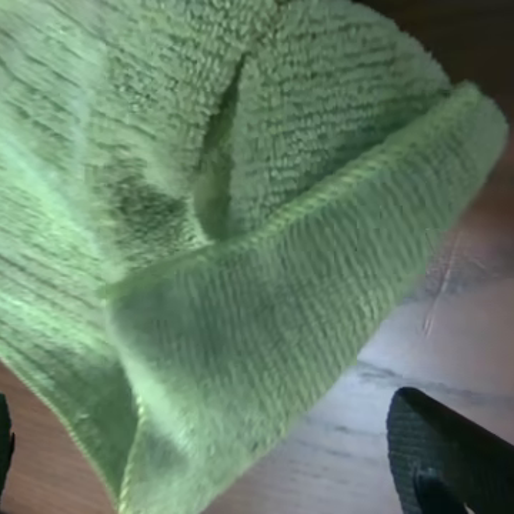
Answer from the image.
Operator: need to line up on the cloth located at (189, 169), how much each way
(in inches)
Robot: left: 0.0, up: 1.7
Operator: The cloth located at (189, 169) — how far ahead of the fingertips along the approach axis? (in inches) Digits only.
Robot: 1.7
